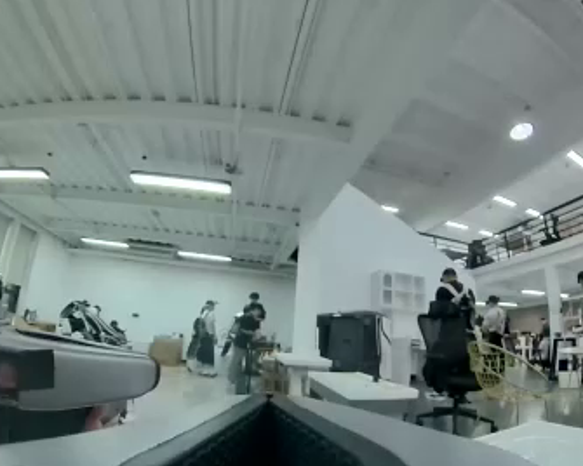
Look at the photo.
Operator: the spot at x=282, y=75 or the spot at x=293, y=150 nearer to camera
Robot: the spot at x=282, y=75
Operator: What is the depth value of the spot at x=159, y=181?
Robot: around 2.65 meters
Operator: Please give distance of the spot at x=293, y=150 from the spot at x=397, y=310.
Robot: around 3.09 meters
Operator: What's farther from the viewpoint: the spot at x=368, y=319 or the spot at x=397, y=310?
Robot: the spot at x=397, y=310
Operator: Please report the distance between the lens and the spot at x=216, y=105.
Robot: around 2.18 meters
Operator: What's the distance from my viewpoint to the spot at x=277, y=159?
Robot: around 2.87 meters
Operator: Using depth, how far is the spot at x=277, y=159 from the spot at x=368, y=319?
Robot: around 2.08 meters
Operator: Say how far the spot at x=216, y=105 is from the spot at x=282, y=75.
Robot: around 0.66 meters
